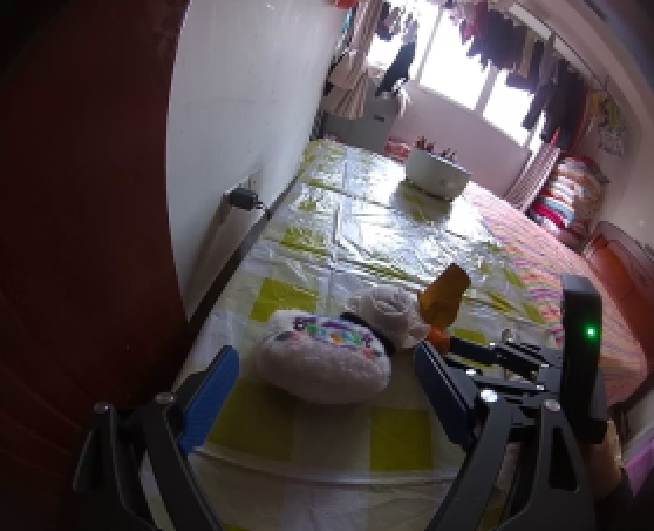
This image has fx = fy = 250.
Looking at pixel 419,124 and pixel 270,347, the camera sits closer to pixel 270,347.
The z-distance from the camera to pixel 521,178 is 2100 millimeters.
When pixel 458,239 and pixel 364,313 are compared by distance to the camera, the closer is pixel 364,313.
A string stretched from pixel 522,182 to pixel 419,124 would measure 1397 millimeters.
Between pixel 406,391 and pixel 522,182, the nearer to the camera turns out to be pixel 406,391.
